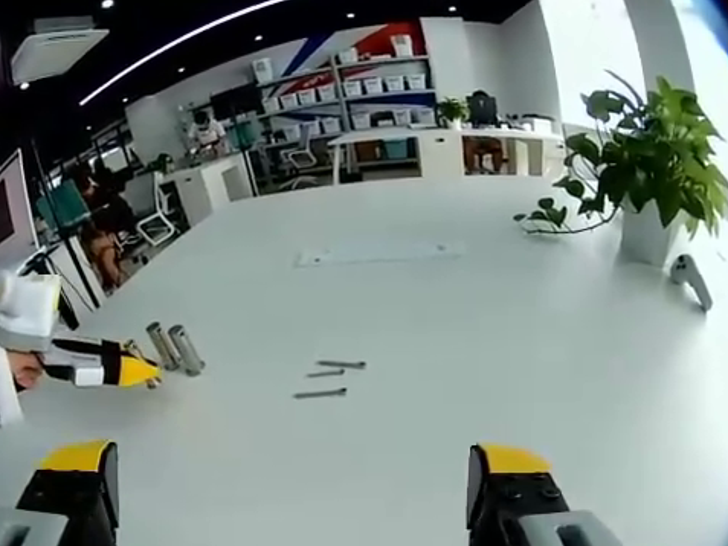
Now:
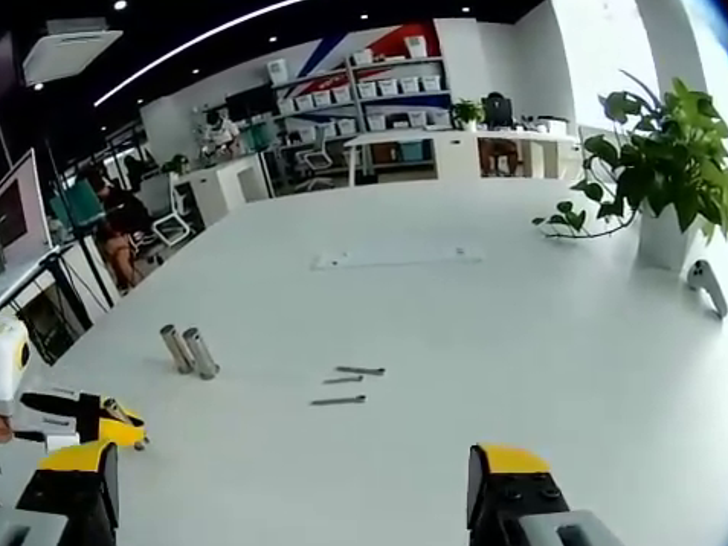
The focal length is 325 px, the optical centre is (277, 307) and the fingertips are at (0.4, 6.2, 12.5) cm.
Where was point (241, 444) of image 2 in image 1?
[227, 440]
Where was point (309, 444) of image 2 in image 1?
[292, 438]
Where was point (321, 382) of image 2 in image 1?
[303, 376]
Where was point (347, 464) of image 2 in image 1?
[330, 457]
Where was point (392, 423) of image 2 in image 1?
[377, 418]
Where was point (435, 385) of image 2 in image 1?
[417, 378]
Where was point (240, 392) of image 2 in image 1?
[225, 389]
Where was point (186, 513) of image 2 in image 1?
[177, 509]
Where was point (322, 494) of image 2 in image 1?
[307, 488]
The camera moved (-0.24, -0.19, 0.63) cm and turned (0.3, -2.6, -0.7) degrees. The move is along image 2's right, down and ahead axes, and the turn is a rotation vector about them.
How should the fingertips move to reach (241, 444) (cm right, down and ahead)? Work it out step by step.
Same point in image 1: (227, 440)
Lens distortion: small
Corrected for the turn = (227, 440) rotated by (-0.3, 2.6, 0.7) degrees = (240, 441)
Shift in y = 441 - 444 = -3 px, too small to triangulate
Estimated depth ≈ 28.6 cm
Right of the camera ≈ -3.3 cm
Down from the camera ≈ 12.9 cm
Offset = (right, down, depth) - fingertips = (-3.3, 12.9, 28.6) - (0.4, 6.2, 12.5) = (-3.7, 6.7, 16.1) cm
Between the fingers? no
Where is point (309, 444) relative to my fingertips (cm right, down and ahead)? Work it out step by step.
Same point in image 1: (292, 438)
Lens distortion: small
Corrected for the turn = (292, 438) rotated by (-0.3, 2.6, 0.7) degrees = (305, 441)
Shift in x = 305 - 309 = -4 px, too small to triangulate
Estimated depth ≈ 26.9 cm
Right of the camera ≈ 2.8 cm
Down from the camera ≈ 12.1 cm
Offset = (right, down, depth) - fingertips = (2.8, 12.1, 26.9) - (0.4, 6.2, 12.5) = (2.4, 5.9, 14.4) cm
Between the fingers? no
